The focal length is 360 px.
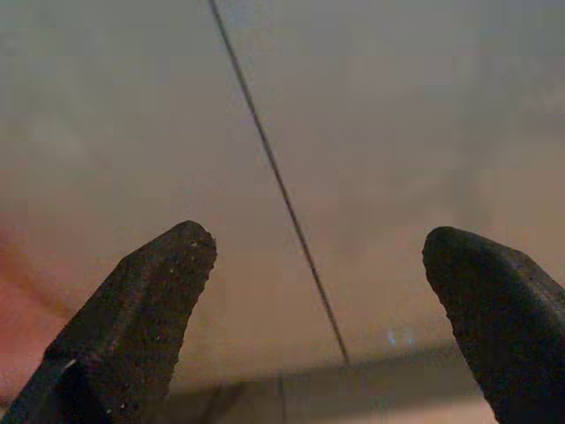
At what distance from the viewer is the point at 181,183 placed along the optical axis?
300mm

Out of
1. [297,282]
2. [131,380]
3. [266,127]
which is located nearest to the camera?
[131,380]

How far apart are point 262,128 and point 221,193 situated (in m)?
0.079

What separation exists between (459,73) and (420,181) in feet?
0.348

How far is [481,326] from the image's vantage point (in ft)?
0.253

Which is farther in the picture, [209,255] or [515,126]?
[515,126]

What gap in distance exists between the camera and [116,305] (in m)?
0.065

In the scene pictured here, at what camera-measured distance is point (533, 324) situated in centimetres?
6.4

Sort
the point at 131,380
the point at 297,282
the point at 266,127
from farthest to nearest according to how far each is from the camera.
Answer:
the point at 297,282 > the point at 266,127 > the point at 131,380

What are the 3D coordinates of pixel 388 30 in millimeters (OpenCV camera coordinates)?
(64, -108, 210)

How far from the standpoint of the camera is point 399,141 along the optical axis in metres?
0.281

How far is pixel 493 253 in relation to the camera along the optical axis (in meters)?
0.076

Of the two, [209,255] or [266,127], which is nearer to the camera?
[209,255]

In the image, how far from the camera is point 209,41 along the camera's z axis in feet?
0.687

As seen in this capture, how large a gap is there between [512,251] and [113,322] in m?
0.082

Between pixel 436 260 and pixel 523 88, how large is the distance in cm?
22.4

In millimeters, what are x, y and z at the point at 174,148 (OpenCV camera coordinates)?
(-81, -48, 270)

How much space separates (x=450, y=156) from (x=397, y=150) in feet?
0.161

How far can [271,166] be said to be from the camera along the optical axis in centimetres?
29.5

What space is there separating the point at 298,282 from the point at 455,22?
0.326 metres

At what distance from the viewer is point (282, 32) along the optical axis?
0.208 m

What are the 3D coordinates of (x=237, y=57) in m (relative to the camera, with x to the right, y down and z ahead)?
(-0.027, -0.094, 0.218)

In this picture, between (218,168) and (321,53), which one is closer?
(321,53)
